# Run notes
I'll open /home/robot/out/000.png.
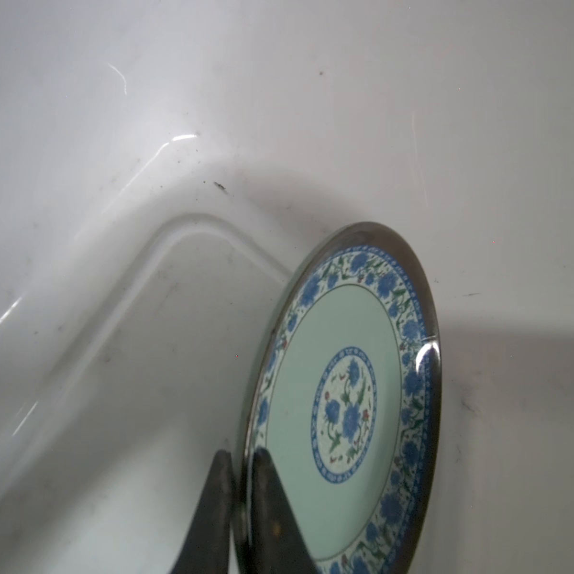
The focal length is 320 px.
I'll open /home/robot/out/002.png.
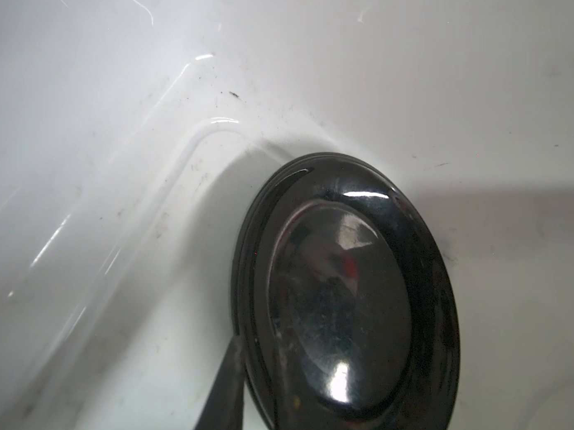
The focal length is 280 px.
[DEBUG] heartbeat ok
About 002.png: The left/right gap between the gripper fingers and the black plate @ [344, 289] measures 0.049 meters right.
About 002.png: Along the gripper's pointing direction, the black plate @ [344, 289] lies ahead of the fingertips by 0.051 meters.
